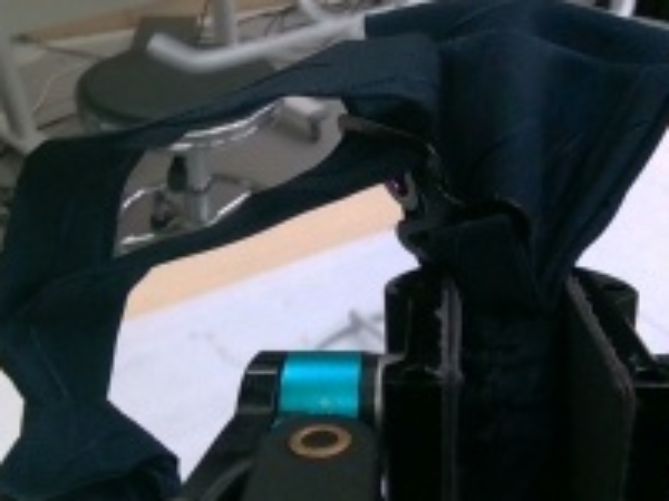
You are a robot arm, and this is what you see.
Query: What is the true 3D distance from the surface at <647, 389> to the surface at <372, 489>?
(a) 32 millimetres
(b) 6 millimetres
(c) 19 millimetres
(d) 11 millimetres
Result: (a) 32 millimetres
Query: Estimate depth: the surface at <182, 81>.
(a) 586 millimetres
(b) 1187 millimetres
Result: (b) 1187 millimetres
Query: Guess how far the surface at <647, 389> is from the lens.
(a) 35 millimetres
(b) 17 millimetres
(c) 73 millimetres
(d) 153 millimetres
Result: (c) 73 millimetres
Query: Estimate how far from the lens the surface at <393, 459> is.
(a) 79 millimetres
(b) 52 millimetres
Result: (a) 79 millimetres
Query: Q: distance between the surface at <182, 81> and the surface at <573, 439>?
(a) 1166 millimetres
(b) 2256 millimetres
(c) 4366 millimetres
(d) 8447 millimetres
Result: (a) 1166 millimetres
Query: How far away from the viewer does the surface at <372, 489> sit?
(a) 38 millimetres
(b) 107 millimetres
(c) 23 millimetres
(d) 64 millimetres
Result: (d) 64 millimetres
